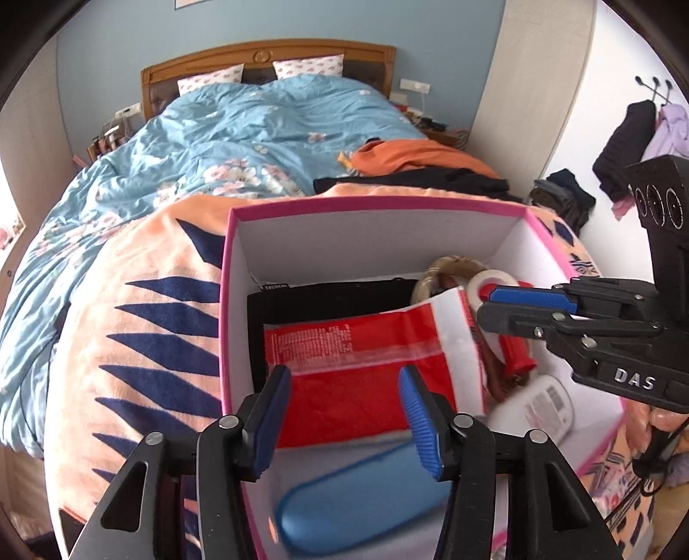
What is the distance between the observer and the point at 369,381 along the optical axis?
0.194 meters

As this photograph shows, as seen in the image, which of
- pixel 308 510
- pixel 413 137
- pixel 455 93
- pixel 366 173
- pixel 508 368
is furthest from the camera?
pixel 455 93

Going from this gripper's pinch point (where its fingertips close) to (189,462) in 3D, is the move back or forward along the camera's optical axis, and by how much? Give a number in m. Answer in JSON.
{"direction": "back", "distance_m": 0.071}

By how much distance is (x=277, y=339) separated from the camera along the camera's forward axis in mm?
199

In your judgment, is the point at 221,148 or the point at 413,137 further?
the point at 413,137

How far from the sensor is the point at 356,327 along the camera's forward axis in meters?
0.210

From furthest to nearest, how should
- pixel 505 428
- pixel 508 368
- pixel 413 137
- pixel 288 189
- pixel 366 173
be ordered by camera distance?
pixel 413 137 → pixel 366 173 → pixel 288 189 → pixel 508 368 → pixel 505 428

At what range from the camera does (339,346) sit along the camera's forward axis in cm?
20.0

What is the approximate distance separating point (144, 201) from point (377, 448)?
830 mm

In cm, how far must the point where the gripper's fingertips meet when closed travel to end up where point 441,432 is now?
6.7

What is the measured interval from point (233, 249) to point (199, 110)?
143.9cm

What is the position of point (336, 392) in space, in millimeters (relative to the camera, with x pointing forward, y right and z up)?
(184, -7, -63)

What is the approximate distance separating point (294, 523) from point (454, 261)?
0.268 meters

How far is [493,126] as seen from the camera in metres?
1.521

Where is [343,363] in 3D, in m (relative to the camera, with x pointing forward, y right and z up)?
(0.195, -0.002, -0.044)

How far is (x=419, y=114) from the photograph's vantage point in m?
1.559

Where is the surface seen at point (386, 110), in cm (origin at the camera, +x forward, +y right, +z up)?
(102.9, 19.3, 94.0)

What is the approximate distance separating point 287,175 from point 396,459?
64.9 centimetres

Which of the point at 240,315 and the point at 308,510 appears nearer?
the point at 308,510

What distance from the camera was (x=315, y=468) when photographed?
0.159 metres

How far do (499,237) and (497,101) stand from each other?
6.963 feet

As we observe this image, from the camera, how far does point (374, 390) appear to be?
0.192m

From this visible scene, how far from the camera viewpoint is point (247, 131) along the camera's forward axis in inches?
28.46

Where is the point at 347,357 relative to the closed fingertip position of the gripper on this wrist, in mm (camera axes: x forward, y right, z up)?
(67, 1, -6)

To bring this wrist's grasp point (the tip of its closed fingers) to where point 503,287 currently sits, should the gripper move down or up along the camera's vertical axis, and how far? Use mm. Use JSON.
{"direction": "up", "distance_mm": 45}

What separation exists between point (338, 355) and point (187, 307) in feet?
0.555
